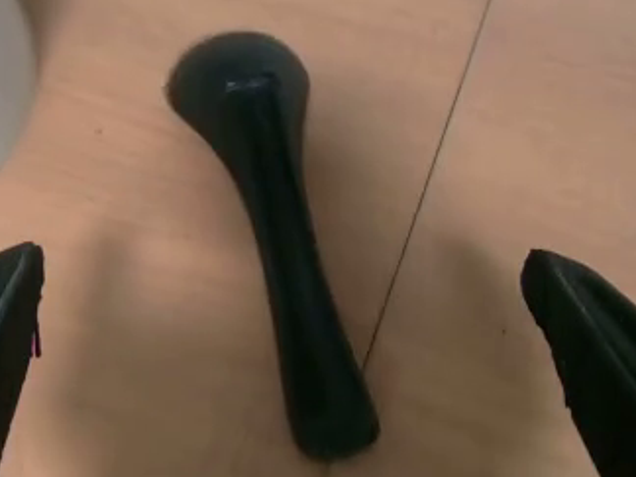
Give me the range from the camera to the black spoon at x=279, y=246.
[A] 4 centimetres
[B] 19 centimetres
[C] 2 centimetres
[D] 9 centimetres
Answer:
B
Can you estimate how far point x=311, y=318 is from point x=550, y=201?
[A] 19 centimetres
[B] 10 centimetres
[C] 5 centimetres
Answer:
B
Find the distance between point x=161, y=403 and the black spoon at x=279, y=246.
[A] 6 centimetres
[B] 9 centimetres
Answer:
A
